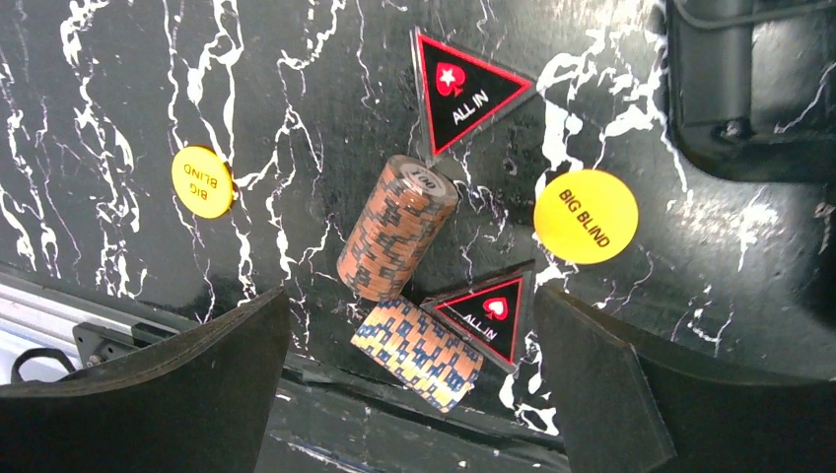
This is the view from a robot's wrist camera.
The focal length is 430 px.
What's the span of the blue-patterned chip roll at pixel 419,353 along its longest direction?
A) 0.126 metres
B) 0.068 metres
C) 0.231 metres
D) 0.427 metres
B
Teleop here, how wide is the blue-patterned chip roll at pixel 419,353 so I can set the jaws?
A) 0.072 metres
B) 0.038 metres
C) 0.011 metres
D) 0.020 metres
B
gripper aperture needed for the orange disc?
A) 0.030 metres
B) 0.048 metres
B
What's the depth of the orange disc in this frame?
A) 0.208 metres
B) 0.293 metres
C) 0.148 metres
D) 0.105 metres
A
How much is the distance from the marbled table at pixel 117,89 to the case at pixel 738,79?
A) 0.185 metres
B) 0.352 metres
B
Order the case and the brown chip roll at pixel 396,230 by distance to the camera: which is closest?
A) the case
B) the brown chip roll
A
